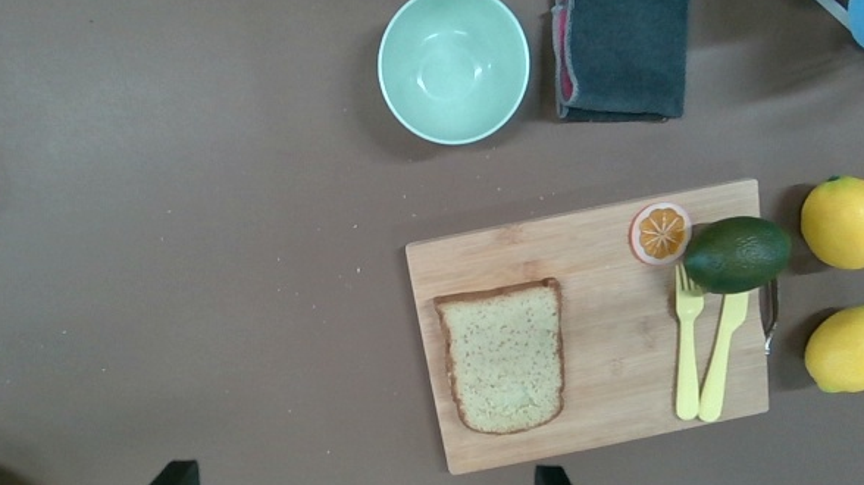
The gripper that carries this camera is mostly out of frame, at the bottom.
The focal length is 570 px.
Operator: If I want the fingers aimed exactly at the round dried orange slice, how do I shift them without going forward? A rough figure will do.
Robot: Move the gripper 24cm right and 6cm up.
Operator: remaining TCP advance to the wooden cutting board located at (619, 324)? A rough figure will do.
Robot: 37cm from the fingertips.
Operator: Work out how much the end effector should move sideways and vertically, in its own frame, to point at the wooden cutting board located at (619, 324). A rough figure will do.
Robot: It's 21cm right and 3cm down in the gripper's frame.
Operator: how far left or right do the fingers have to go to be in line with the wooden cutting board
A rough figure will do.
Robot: Something like 21cm right.
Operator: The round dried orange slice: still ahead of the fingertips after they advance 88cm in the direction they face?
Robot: No
